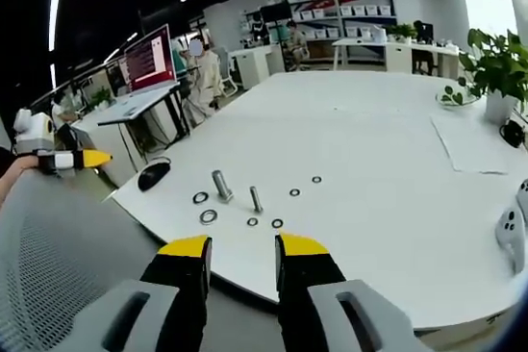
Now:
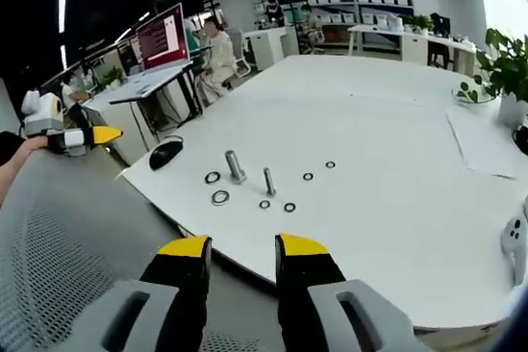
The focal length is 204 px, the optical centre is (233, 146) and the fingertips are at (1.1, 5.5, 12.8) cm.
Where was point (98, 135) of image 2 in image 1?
[88, 158]
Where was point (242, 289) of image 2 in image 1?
[236, 306]
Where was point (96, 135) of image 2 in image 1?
[86, 158]
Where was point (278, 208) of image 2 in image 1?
[266, 225]
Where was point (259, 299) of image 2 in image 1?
[252, 316]
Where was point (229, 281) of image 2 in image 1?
[222, 299]
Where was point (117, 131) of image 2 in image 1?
[107, 155]
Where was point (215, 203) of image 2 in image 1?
[204, 222]
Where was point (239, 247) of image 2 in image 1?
[231, 266]
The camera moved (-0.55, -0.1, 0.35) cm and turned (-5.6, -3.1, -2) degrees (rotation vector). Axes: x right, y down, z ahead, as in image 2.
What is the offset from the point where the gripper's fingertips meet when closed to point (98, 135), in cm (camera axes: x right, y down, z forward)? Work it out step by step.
Same point in image 1: (88, 158)
Lens distortion: too large to triangulate
Depth by eye ~ 26.3 cm
Right of the camera ~ -20.9 cm
Down from the camera ~ -1.7 cm
Offset = (right, down, depth) - fingertips = (-20.9, -1.7, 26.3) - (1.1, 5.5, 12.8) = (-22.0, -7.2, 13.5) cm
Between the fingers? no
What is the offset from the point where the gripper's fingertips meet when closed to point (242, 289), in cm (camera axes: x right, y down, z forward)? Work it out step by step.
Same point in image 1: (236, 306)
Lens distortion: too large to triangulate
Depth by eye ~ 22.7 cm
Right of the camera ~ 1.2 cm
Down from the camera ~ 19.4 cm
Offset = (right, down, depth) - fingertips = (1.2, 19.4, 22.7) - (1.1, 5.5, 12.8) = (0.1, 13.9, 9.9) cm
Between the fingers? no
